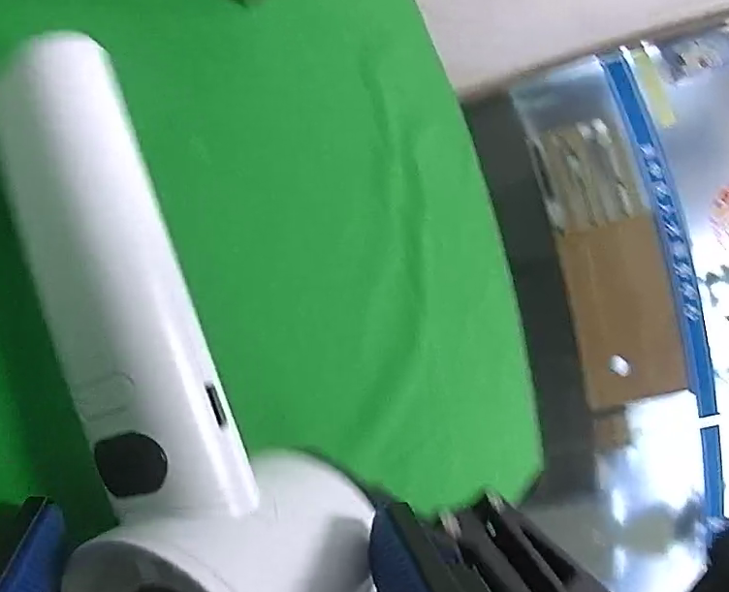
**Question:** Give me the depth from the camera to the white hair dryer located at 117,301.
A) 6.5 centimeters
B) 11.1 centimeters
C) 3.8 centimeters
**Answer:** B

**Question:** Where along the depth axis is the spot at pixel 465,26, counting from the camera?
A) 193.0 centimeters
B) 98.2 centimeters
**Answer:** A

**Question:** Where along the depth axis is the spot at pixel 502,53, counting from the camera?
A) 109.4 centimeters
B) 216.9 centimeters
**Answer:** B

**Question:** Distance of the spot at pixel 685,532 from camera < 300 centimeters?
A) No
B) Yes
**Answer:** B

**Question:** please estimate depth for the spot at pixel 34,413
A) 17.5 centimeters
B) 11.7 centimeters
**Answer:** B

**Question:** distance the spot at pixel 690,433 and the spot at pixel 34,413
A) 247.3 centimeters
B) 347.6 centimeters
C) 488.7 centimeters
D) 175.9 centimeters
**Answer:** A

